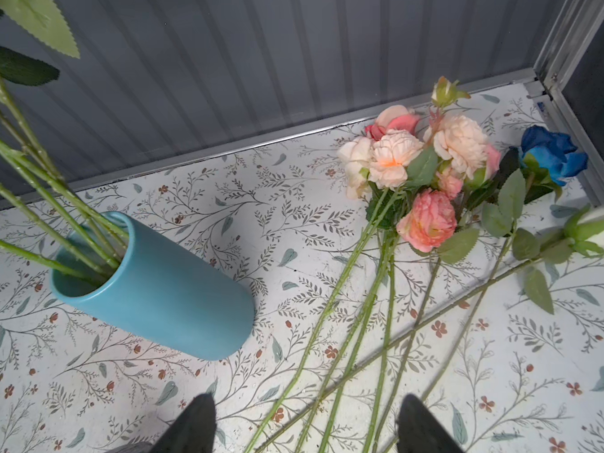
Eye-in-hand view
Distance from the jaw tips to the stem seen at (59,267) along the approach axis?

Approximately 125 mm.

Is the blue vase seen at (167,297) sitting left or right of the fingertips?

Left.

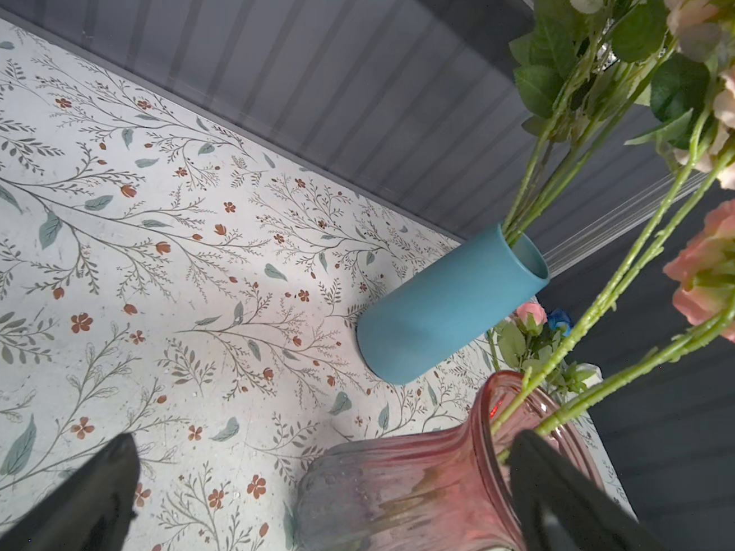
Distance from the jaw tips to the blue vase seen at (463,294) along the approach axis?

Approximately 245 mm.

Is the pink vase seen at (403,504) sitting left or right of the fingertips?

Right.

